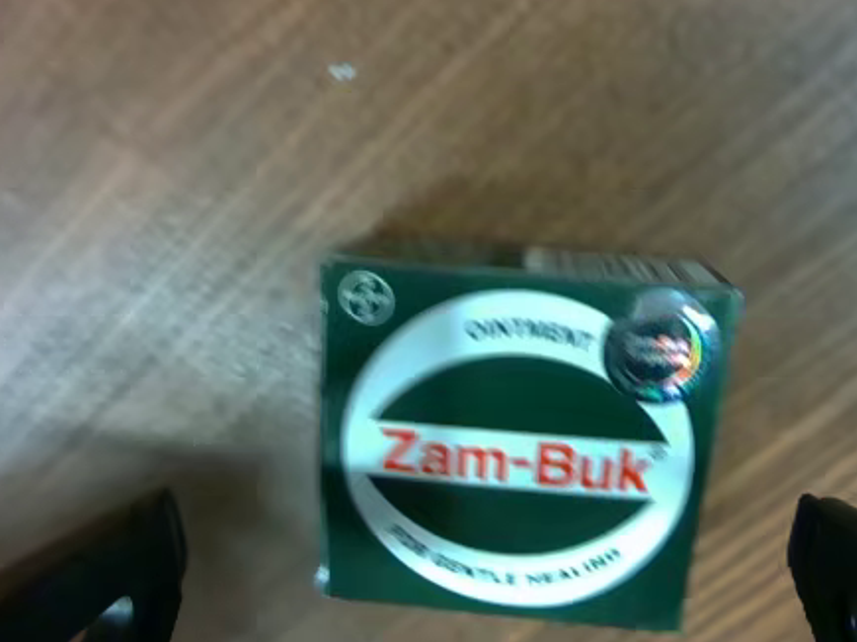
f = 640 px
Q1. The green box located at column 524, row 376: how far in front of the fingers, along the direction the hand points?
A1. around 0.014 m

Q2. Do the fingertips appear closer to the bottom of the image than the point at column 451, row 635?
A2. no

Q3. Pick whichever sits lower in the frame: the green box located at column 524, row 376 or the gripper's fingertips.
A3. the gripper's fingertips

